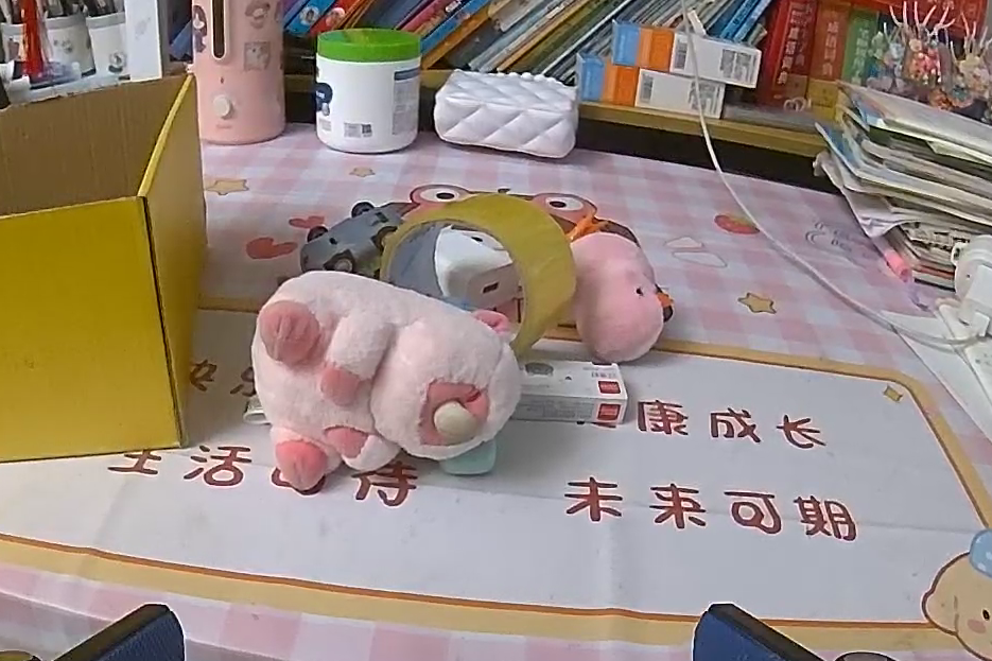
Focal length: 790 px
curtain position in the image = No curtain visible.
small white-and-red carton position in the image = (568, 398)
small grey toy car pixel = (346, 239)
